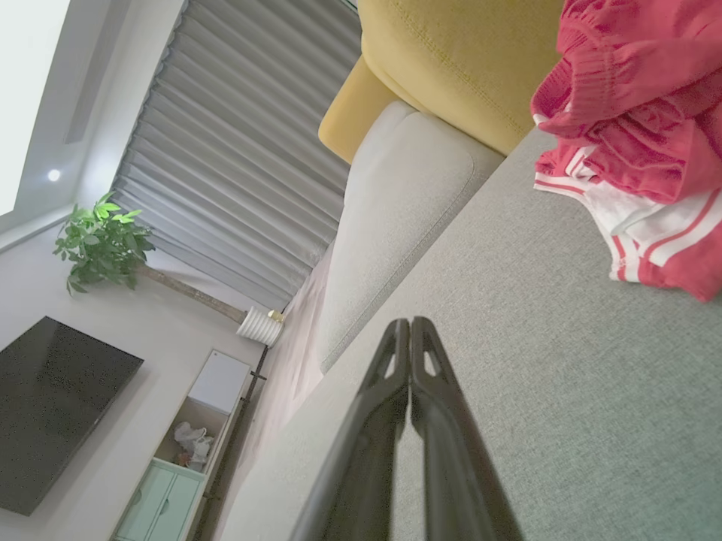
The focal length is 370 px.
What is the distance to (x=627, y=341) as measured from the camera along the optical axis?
6.40 inches

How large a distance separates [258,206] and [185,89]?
1.186m

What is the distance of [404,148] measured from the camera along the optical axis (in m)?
1.092

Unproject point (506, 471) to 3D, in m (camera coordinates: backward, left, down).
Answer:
(-0.184, -0.078, 0.109)

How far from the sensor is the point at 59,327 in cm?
282.1

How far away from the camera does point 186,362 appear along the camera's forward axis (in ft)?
10.653

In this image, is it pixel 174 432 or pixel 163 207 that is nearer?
pixel 174 432

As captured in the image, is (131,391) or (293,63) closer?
(131,391)

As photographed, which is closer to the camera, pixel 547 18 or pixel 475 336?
pixel 475 336

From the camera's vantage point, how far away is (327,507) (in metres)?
0.055

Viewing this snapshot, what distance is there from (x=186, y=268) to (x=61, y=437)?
2.323 m

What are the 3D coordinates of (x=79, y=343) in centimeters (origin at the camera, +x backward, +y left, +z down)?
(-279.3, 198.9, 52.5)

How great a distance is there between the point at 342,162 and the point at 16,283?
110.22 inches

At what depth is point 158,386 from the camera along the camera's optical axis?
2.945 metres

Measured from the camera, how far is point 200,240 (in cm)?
427.4

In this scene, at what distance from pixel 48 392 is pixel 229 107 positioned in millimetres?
2709

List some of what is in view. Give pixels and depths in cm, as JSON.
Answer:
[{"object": "TV", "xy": [16, 420], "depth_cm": 218.9}, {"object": "plant", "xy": [102, 240], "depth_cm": 331.8}]

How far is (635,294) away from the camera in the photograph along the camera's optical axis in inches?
6.74
